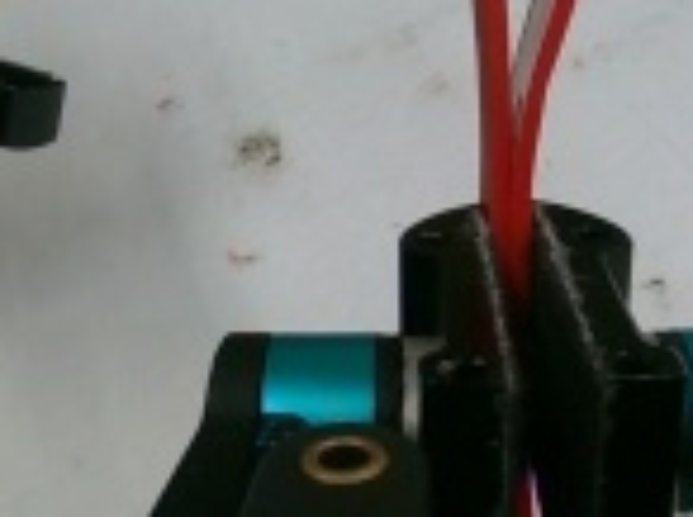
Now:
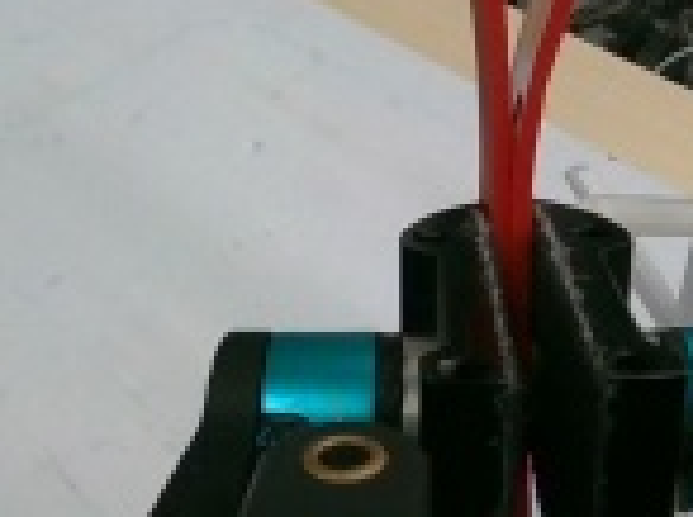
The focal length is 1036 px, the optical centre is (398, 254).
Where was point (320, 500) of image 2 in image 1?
on the gripper
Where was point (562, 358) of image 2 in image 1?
on the gripper
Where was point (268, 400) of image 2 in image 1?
on the gripper
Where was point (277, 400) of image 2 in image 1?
on the gripper
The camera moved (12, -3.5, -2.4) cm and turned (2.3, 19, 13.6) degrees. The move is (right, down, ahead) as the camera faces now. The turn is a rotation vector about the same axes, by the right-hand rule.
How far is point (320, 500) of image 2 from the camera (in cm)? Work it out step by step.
Same point in image 1: it moves with the camera, so can't triangulate
Depth: about 6.6 cm
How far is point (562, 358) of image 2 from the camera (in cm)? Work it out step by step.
Same point in image 1: it moves with the camera, so can't triangulate
Depth: about 8.9 cm
